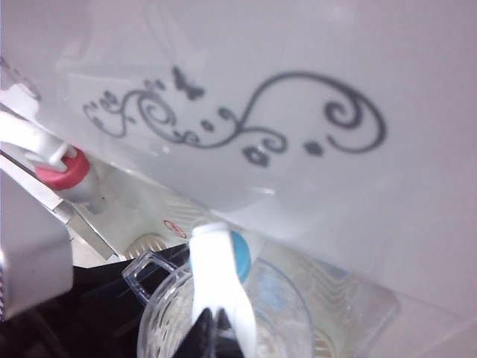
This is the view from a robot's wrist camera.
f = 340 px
**The gripper needs to line up with the pink-red-collared tap at [59, 170]; what side-to-side move does that take?**
In the left-right direction, the pink-red-collared tap at [59, 170] is displaced from the claw by 8.6 centimetres left.

**How far off are the gripper fingertips from the vertical switch at [216, 275]?**
Straight-line range from the fingertips to the vertical switch at [216, 275]: 1.3 centimetres.

**How far forward is the pink-red-collared tap at [59, 170], measured from the fingertips along where the gripper points?**
Moving straight along its axis, the tool tip reaches the level of the pink-red-collared tap at [59, 170] after 8.6 centimetres.

